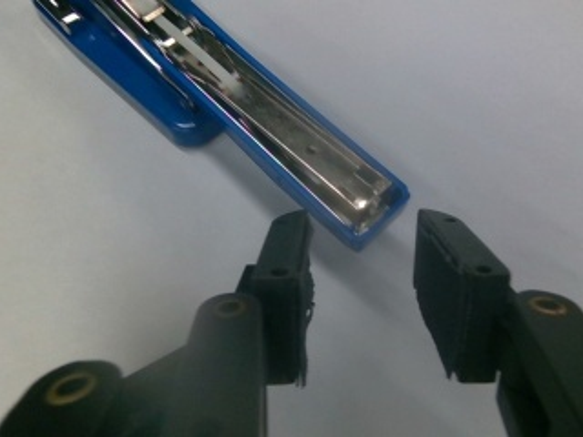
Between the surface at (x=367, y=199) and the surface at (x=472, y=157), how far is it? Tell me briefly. I get 6.3 centimeters.
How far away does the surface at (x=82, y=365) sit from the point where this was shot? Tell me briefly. That's 6.4 centimeters.
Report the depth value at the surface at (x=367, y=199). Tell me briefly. 11.6 centimeters, roughly.
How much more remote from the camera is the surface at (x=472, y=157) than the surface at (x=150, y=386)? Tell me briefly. Approximately 8.6 centimeters.
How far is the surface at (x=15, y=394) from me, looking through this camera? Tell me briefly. Roughly 13.7 centimeters.
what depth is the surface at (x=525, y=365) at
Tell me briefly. Approximately 6.0 centimeters.
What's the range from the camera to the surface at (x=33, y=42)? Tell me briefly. That's 20.4 centimeters.
